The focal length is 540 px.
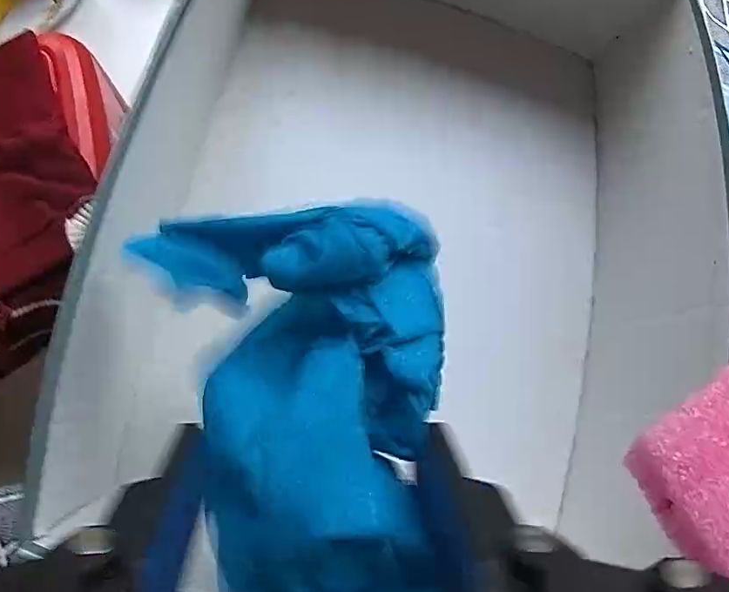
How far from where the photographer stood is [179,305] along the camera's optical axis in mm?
211

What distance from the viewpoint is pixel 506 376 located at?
23.5 cm

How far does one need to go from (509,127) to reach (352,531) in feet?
0.750

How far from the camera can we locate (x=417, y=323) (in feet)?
0.376

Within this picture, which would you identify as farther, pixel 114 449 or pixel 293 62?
pixel 293 62

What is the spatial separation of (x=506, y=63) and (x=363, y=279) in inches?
8.59

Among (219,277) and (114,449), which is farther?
(114,449)

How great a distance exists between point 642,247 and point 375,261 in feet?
0.557

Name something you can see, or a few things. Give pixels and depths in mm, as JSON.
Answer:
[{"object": "big white box", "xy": [411, 128], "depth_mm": 250}, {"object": "crumpled blue cloth", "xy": [324, 398], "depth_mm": 109}]

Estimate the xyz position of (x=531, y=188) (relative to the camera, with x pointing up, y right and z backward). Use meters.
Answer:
(0.054, 0.085, -0.259)

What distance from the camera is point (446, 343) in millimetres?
231

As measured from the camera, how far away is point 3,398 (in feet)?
2.227

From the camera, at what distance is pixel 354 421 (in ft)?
0.351

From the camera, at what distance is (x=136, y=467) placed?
0.195 meters

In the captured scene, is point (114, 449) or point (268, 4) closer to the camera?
point (114, 449)

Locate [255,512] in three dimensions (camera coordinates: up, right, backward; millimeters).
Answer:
(-45, -22, -102)

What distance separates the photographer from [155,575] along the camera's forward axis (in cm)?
7.0

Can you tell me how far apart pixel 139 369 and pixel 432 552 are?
5.83 inches
